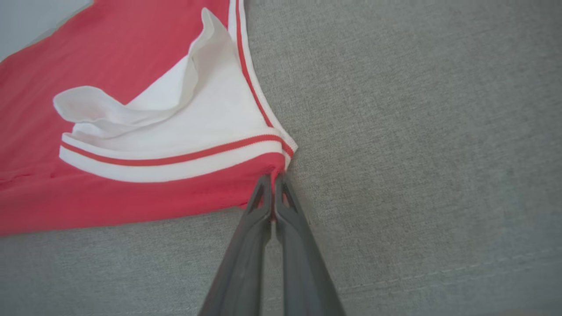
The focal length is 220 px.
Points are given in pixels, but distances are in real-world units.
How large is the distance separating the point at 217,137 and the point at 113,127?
7.8 centimetres

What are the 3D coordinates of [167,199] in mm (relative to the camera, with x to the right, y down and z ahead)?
(-69, 16, 129)

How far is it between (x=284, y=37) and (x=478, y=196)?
138 millimetres

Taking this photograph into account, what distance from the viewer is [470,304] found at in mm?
90

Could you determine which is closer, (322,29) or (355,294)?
(355,294)

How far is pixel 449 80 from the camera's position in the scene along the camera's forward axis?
0.11 metres

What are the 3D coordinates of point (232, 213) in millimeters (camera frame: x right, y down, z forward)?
(-28, 23, 122)

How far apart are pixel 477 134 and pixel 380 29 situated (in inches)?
2.96

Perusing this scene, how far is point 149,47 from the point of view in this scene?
17.1 centimetres

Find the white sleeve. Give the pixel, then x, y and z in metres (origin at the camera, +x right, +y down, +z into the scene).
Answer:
[184,127], at (-0.061, -0.029, 0.135)

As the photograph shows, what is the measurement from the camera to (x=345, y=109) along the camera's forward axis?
11.3 cm

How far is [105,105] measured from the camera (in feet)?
0.47

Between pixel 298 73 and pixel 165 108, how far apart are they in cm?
8.7

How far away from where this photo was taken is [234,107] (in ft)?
0.43

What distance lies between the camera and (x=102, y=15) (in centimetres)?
20.3

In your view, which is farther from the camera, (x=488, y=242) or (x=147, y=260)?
(x=147, y=260)

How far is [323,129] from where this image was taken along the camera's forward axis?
0.373 ft
